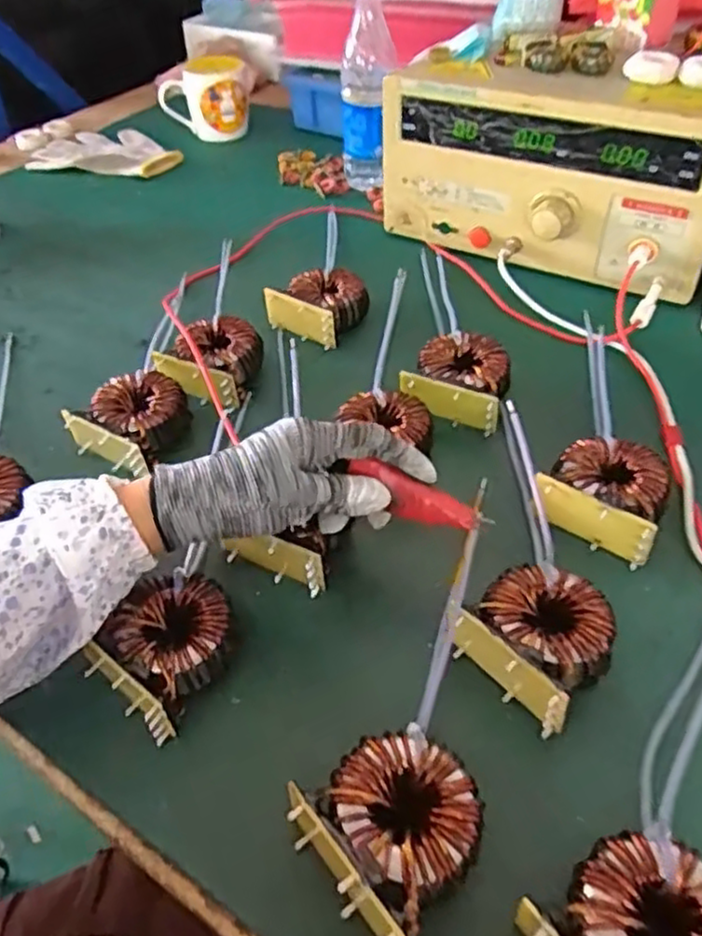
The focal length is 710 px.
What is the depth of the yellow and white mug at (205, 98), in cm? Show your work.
Edge pixels: (157, 99), (249, 99)
Physical size ≈ 12.9 cm
Apparent size = 249 - 157 = 92 px
Depth = focal length × physical size / apparent size = 710 × 12.9 / 92 = 99.6 cm
